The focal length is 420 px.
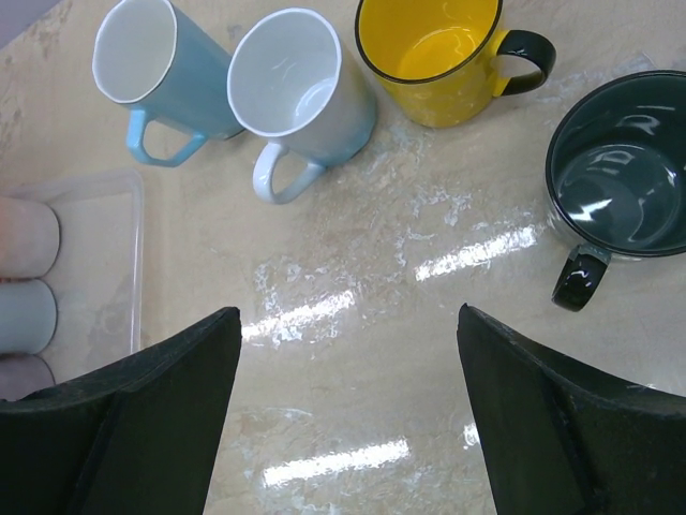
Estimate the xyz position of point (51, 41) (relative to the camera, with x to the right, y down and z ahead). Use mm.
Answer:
(-366, -272, 509)

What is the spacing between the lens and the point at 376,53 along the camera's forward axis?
280mm

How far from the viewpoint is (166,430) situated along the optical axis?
9.0cm

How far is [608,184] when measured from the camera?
0.910 feet

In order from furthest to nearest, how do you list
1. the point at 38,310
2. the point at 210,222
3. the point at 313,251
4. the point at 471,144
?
the point at 38,310 > the point at 210,222 > the point at 313,251 > the point at 471,144

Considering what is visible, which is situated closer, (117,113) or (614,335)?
(614,335)

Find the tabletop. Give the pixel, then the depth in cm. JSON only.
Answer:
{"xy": [364, 355], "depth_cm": 33.5}

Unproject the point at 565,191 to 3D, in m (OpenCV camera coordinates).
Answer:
(0.146, -0.049, 0.286)

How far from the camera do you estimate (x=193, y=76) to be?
11.89 inches

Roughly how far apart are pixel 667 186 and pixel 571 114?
4.06 inches

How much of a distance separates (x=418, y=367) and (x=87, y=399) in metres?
0.274

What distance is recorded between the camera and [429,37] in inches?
12.76

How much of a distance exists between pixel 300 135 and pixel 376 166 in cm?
8.5

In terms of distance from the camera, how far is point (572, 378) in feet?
0.268

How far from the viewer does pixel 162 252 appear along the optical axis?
0.418 metres

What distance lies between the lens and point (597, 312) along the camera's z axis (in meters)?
0.279

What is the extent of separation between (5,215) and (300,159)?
31.6 cm

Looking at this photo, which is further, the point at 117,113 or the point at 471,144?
the point at 117,113
